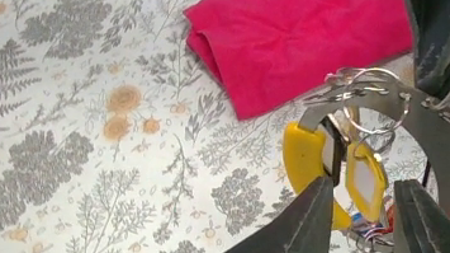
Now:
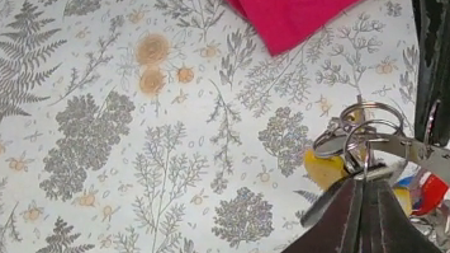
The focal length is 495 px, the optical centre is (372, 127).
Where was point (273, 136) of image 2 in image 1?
[226, 195]
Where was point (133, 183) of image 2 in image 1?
[73, 223]
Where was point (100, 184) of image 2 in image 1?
[37, 220]
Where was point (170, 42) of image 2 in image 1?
[143, 95]
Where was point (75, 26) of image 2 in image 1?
[53, 67]
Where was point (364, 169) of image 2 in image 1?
moved
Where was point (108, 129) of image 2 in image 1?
[60, 166]
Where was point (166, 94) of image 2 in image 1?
[128, 142]
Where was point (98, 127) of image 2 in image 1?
[50, 164]
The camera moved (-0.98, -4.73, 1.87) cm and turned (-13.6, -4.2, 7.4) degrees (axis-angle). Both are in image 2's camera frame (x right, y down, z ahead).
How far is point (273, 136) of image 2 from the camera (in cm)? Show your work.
In image 1: (226, 195)
Lens distortion: small
Without the rotation = (226, 195) rotated by (13.6, 4.2, -7.4) degrees = (268, 93)
Parallax in y = 93 - 136 = -43 px
Pixels from centre = 93 - 127 = -34 px
Depth = (focal length * move down - pixels from centre * move ahead) / parallax = (495 * (-4.73) - (-34) * 1.87) / (-43) = (-2341.35 - (-63.58)) / (-43) = -2277.77 / (-43) = 53.0 cm
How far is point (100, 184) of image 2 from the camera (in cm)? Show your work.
In image 1: (37, 220)
Lens distortion: too large to triangulate
Depth ≈ 51.5 cm
